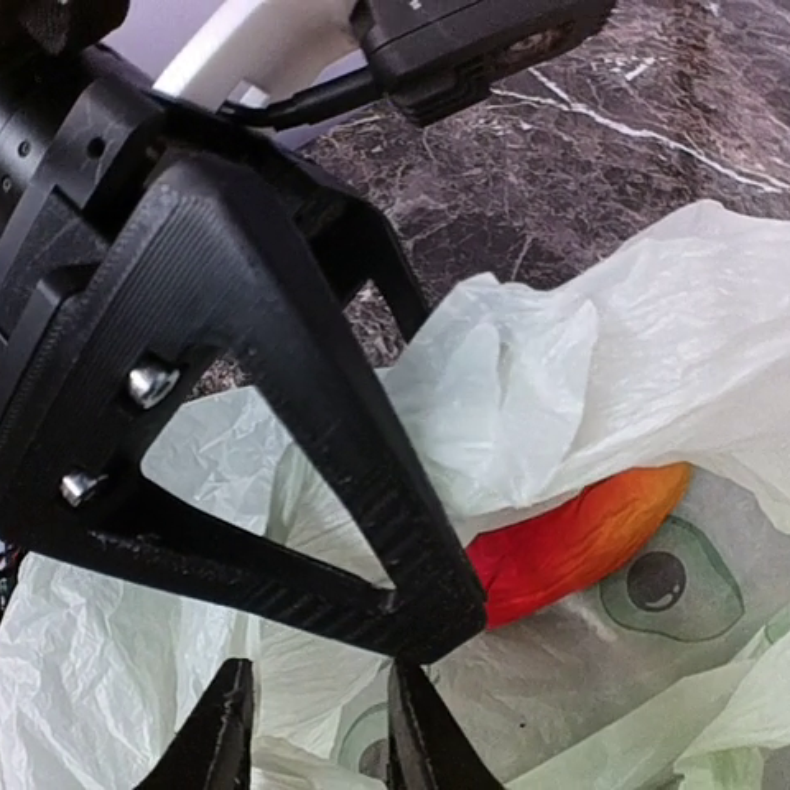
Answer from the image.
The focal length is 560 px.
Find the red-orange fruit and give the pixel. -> (581, 537)
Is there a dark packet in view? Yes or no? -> no
